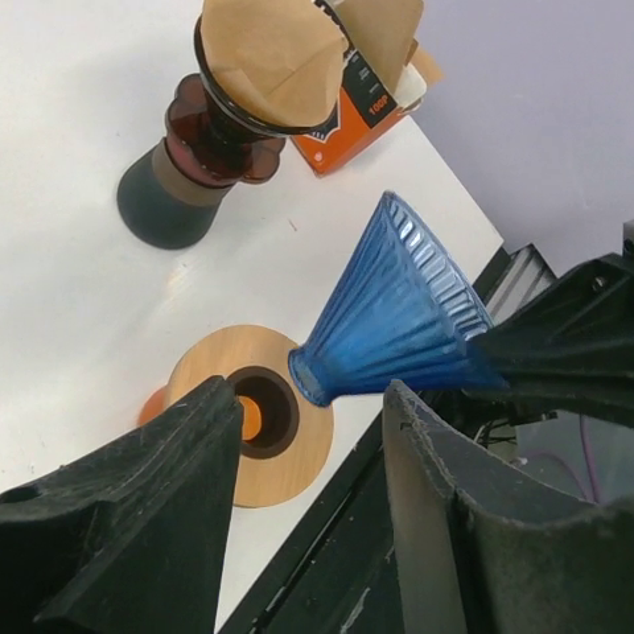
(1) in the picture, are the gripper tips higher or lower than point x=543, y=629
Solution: The gripper tips are higher in the picture.
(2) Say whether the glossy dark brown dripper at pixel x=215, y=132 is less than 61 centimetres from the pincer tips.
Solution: Yes.
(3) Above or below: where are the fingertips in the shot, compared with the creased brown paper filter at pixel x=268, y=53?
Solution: In the shot, the fingertips are below the creased brown paper filter at pixel x=268, y=53.
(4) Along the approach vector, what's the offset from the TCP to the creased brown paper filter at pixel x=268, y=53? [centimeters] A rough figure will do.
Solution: 29 centimetres ahead.
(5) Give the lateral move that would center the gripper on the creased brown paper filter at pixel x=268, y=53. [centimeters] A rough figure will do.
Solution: About 4 centimetres to the left, I think.
